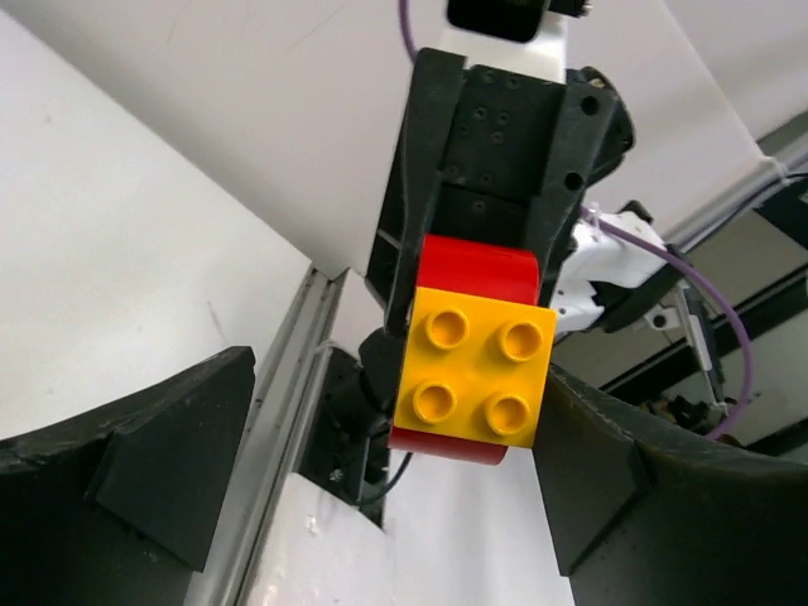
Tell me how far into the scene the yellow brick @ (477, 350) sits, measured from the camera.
The depth is 10.7 cm.
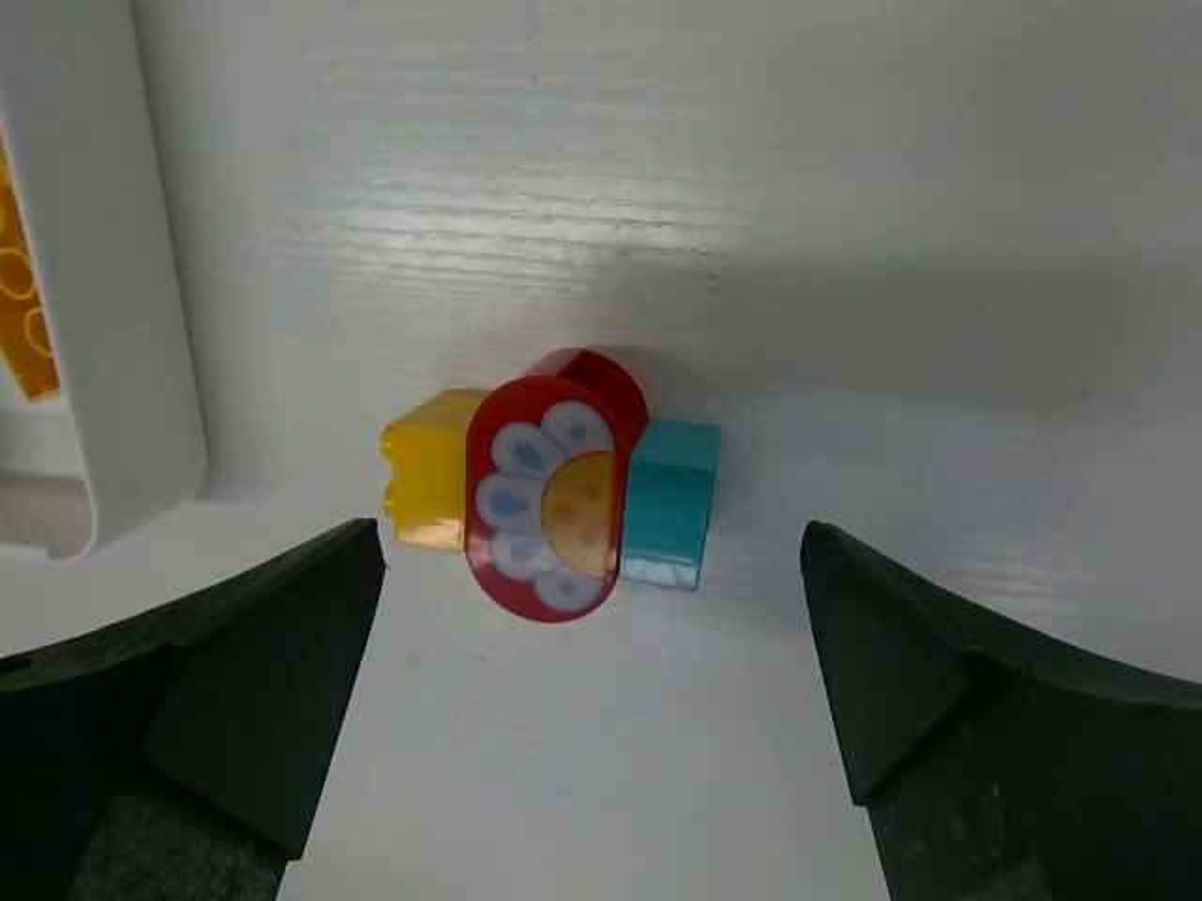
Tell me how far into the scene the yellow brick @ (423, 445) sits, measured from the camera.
The depth is 17.5 cm.
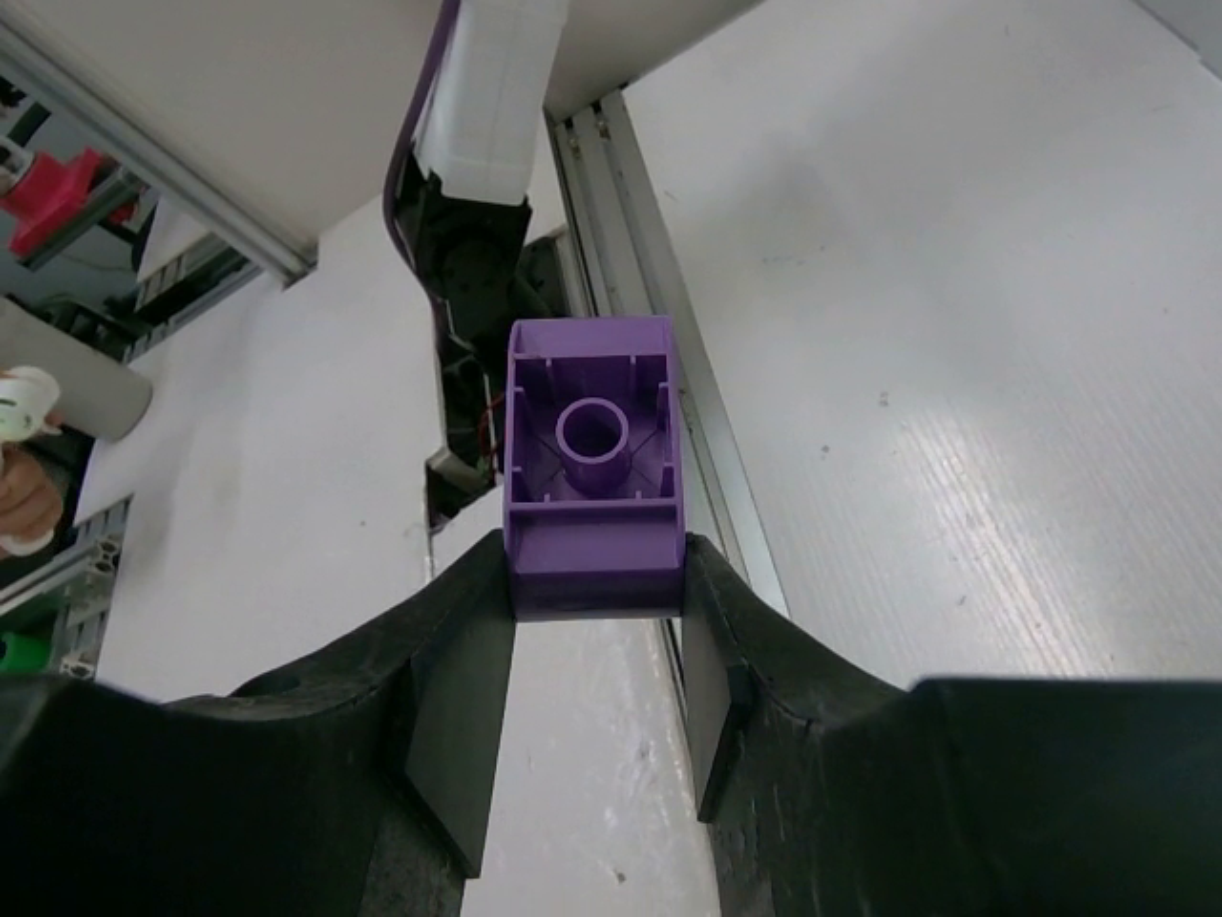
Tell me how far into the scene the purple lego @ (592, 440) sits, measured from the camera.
The depth is 14.7 cm.
